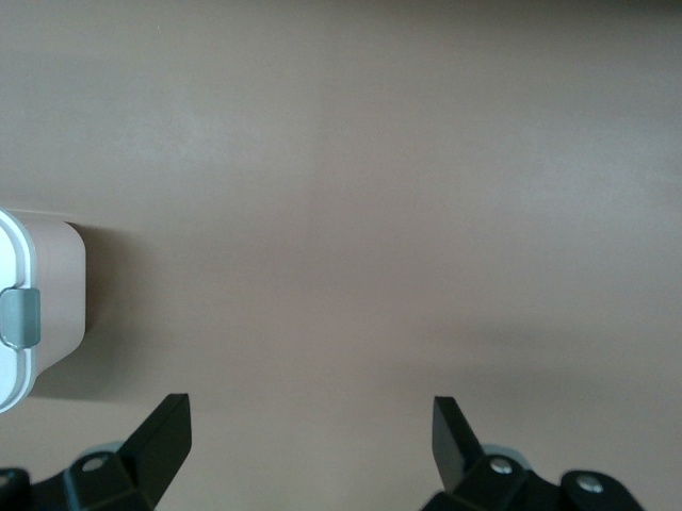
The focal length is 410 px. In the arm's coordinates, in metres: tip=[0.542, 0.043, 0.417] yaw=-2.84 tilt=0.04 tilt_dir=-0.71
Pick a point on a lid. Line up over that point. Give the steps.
Lid: at (19, 297)
Where the gripper would land: (339, 275)
Gap right in the image ≈ -0.331 m
Gap up in the image ≈ -0.001 m
Image right, in the arm's axes = (cos(yaw), sin(yaw)) = (cos(-2.84), sin(-2.84)) = (-0.955, -0.297)
Image up, in the arm's axes = (-sin(yaw), cos(yaw)) = (0.297, -0.955)
Move = gap right · image right + gap up · image up = -0.331 · (-0.955, -0.297) + (-0.001) · (0.297, -0.955) = (0.316, 0.099) m
Goal = tip + move = (0.542, 0.043) + (0.316, 0.099) = (0.858, 0.142) m
Length of the move = √(0.316² + 0.099²) = 0.331 m
Lined up before the move (within 0.02 m)? 0.331 ≥ 0.02, so no
